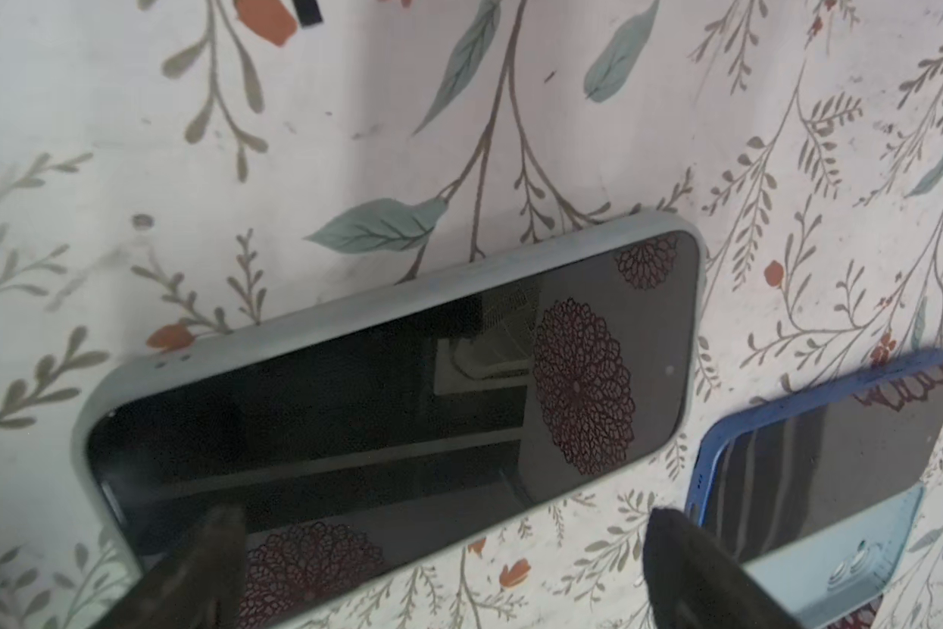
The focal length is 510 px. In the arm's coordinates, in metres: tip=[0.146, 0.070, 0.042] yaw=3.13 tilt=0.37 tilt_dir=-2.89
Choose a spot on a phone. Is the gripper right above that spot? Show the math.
Phone: pixel (404, 413)
Going straight down, the gripper lands at: (398, 440)
Gap right in the image ≈ 0.002 m
Gap up in the image ≈ 0.007 m
Image right, in the arm's axes = (cos(yaw), sin(yaw)) = (cos(3.13), sin(3.13)) = (-1.000, 0.012)
Image up, in the arm's axes = (-sin(yaw), cos(yaw)) = (-0.012, -1.000)
Move = gap right × image right + gap up × image up = 0.002 × (-1.000, 0.012) + 0.007 × (-0.012, -1.000) = (-0.002, -0.007) m
New position = tip + move = (0.146, 0.070) + (-0.002, -0.007) = (0.144, 0.063) m
Length of the move = √((-0.002)² + (-0.007)²) = 0.007 m
Lined up (within 0.02 m)? 0.007 < 0.02, so yes
